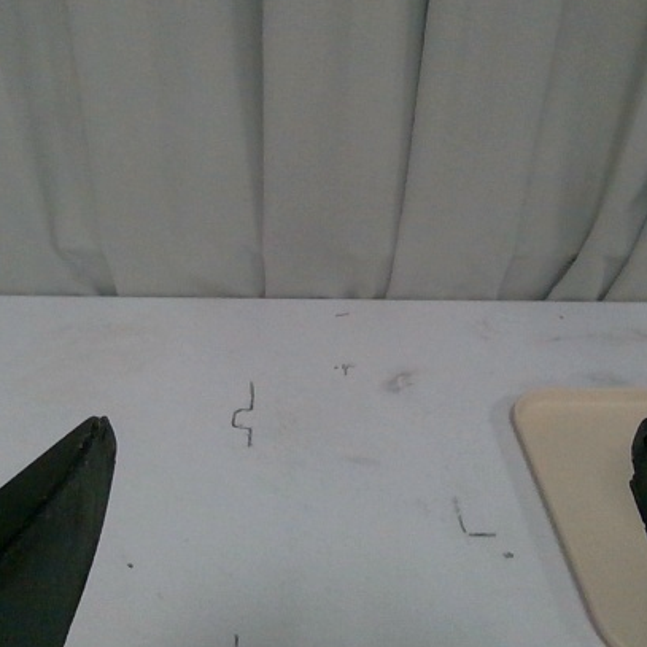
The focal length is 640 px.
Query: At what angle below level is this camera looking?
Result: roughly 33°
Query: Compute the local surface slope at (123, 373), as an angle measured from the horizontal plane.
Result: roughly 0°
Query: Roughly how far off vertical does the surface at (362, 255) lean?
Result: roughly 13°
